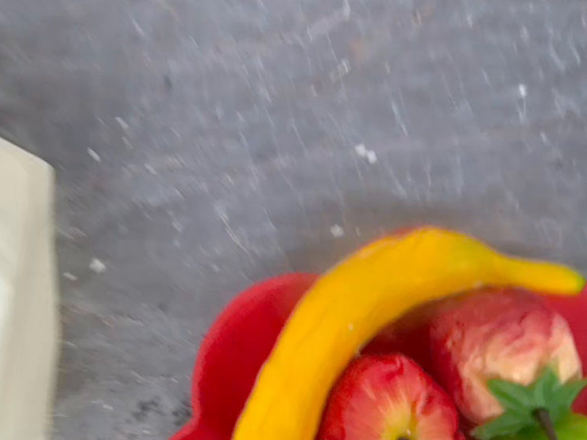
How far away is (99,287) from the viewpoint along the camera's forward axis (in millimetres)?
287

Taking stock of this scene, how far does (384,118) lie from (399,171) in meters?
0.04

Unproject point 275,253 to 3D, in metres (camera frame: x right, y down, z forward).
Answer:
(-0.013, 0.020, 0.305)

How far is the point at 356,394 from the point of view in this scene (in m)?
0.21

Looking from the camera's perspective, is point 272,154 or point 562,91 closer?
point 272,154

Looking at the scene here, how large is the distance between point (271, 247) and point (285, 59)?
0.13 meters

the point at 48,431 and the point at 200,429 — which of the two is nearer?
the point at 200,429

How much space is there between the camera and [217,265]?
0.30 metres

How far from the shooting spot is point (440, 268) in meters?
0.22

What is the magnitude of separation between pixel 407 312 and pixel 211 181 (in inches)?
5.72

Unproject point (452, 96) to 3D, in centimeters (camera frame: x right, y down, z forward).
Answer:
(9.7, -7.0, 36.2)

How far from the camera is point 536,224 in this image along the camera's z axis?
0.33m

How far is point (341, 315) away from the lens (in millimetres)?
210

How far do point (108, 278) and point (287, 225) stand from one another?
4.19 inches

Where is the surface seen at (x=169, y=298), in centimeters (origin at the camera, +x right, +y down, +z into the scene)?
(-7.0, 4.1, 28.8)

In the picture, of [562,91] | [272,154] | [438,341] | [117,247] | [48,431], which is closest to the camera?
[438,341]

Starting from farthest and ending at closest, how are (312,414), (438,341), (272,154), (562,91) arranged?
(562,91) → (272,154) → (438,341) → (312,414)

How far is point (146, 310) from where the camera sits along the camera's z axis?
28.3 cm

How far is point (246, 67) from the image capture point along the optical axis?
14.26 inches

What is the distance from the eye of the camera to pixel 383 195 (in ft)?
1.07

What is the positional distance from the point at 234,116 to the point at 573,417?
237mm

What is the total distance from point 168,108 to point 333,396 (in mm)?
212

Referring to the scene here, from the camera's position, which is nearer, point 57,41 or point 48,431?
point 48,431
